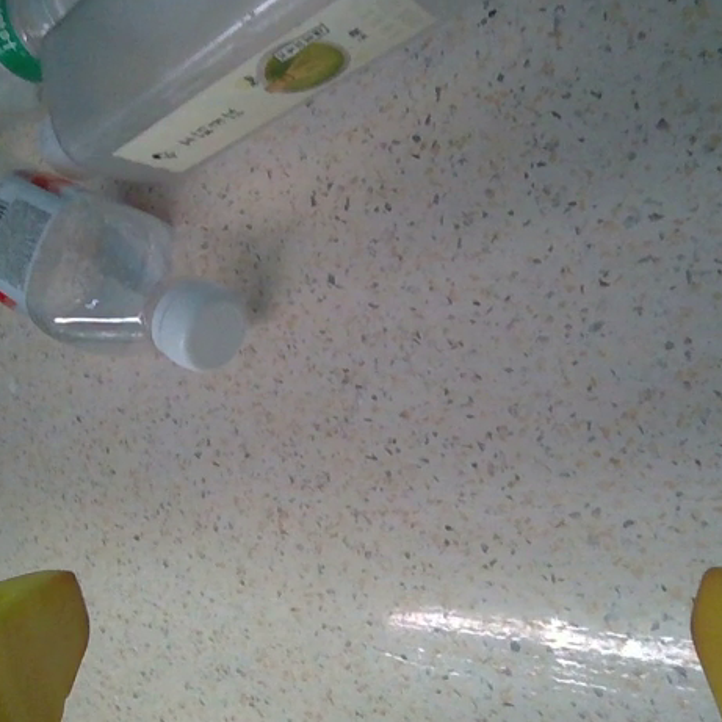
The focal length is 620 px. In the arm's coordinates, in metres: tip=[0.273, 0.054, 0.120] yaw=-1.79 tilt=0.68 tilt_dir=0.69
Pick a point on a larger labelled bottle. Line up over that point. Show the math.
Larger labelled bottle: at (158, 79)
Where the gripper would land: (583, 468)
Offset right in the image ~ -0.119 m
Offset up in the image ~ 0.124 m
Image right, in the arm's axes = (cos(yaw), sin(yaw)) = (cos(-1.79), sin(-1.79)) = (-0.217, -0.976)
Image up, in the arm's axes = (-sin(yaw), cos(yaw)) = (0.976, -0.217)
Move = offset right * image right + offset up * image up = -0.119 * (-0.217, -0.976) + 0.124 * (0.976, -0.217) = (0.147, 0.089) m
Goal = tip + move = (0.273, 0.054) + (0.147, 0.089) = (0.420, 0.143) m
Length of the move = sqrt(0.147**2 + 0.089**2) = 0.172 m
Lined up already (within 0.02 m)? 0.172 >= 0.02, so no
